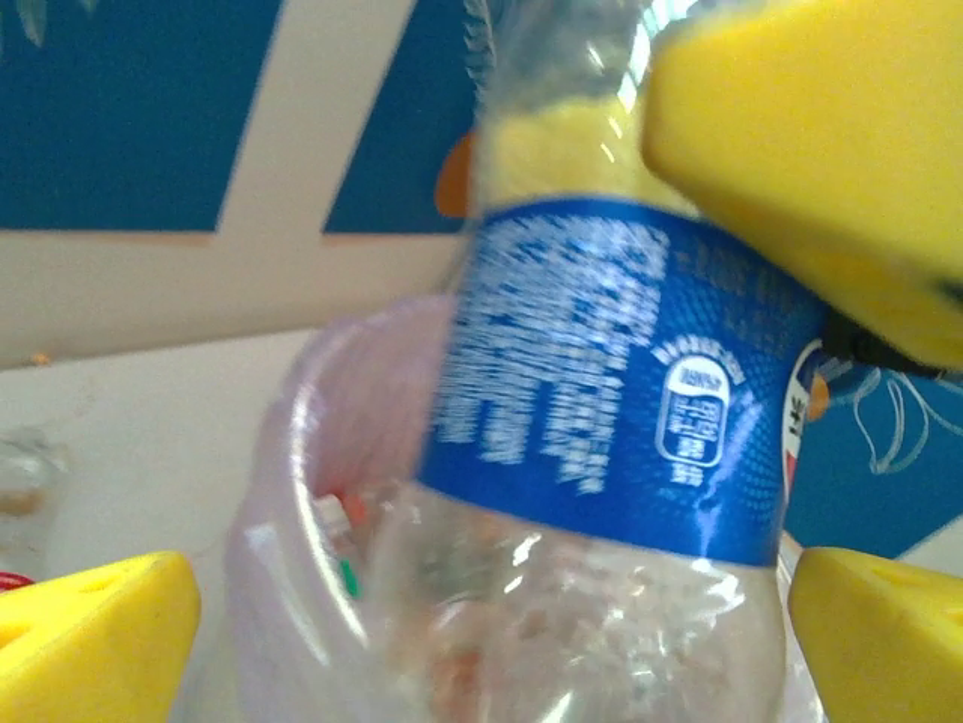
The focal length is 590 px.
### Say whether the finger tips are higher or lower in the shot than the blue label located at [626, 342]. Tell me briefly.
The finger tips are lower in the shot.

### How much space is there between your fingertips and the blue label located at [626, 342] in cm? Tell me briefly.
Approximately 4.6 cm.

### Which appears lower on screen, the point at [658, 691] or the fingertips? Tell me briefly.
In the photo, the point at [658, 691] appears lower than the fingertips.

